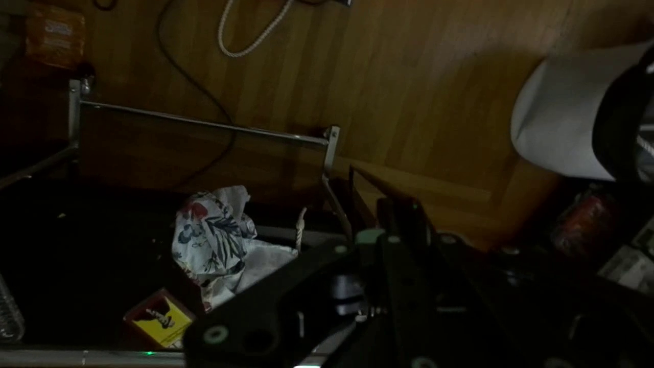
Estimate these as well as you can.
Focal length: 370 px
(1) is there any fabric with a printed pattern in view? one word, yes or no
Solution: Yes
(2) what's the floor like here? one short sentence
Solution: It's a brown wood-look floor in dim light.
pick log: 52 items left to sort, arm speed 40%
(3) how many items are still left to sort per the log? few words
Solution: 52 items
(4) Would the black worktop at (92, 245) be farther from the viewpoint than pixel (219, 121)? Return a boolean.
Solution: false
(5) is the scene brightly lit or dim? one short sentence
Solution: The scene is dim, with much of it in shadow.
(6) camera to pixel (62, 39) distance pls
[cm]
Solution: 101.8 centimeters
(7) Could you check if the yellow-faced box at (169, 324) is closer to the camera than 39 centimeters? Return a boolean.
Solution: false
